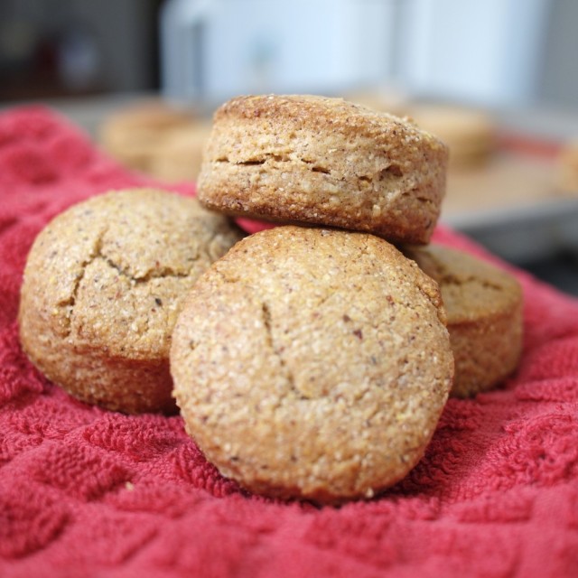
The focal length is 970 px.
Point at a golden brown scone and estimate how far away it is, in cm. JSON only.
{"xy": [312, 364], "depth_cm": 21.8}
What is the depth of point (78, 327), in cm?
24.9
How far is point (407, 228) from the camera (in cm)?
24.8
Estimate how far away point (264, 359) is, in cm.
21.8
